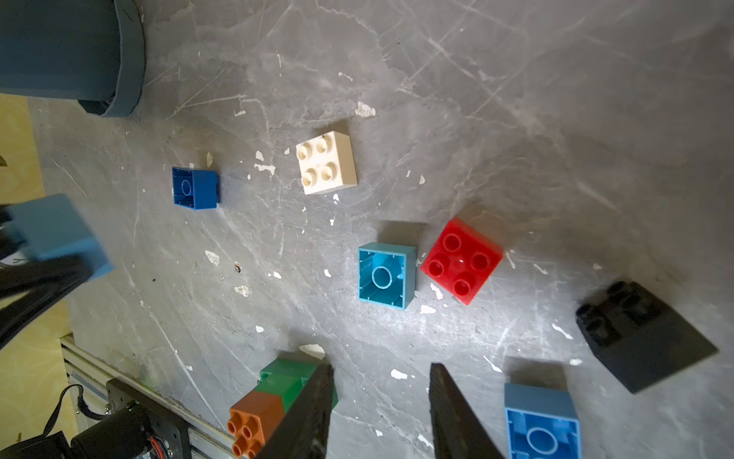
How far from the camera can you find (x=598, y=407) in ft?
0.45

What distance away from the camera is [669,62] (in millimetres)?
111

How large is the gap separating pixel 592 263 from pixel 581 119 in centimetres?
6.7

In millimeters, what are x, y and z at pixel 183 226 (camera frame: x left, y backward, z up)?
(205, -275, 4)

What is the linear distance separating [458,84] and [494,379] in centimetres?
16.5

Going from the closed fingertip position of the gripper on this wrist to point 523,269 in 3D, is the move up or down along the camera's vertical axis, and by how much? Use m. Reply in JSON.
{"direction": "up", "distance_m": 0.030}

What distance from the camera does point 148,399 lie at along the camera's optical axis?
35.1cm

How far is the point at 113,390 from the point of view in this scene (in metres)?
0.38

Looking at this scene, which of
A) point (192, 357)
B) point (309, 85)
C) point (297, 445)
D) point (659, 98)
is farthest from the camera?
point (192, 357)

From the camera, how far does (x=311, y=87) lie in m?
0.19

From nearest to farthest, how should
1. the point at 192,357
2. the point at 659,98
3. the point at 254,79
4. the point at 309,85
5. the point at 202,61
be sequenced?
the point at 659,98, the point at 309,85, the point at 254,79, the point at 202,61, the point at 192,357

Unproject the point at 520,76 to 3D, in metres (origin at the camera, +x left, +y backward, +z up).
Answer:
(-0.075, -0.134, 0.075)

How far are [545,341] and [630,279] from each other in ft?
0.16

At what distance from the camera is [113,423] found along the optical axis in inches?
12.93

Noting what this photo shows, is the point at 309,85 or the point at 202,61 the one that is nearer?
the point at 309,85

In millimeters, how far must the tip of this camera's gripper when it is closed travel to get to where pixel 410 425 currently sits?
126

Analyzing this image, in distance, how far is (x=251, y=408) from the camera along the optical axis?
0.18 m

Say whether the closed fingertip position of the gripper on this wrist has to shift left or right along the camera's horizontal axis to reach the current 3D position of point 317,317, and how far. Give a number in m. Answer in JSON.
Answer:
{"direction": "left", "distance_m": 0.048}

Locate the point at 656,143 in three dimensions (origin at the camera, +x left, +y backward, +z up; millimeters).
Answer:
(-126, -116, 37)

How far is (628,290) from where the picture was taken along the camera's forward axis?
118 mm

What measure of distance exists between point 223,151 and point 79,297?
0.43 metres

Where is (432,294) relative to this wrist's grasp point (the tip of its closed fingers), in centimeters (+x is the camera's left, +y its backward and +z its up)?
(-3.7, -7.3, 1.2)

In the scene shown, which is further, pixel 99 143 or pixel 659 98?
pixel 99 143

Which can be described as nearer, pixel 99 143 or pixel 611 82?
pixel 611 82

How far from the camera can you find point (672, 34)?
0.360 feet

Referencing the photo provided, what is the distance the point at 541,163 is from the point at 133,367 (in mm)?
541

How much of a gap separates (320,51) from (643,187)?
19.9 centimetres
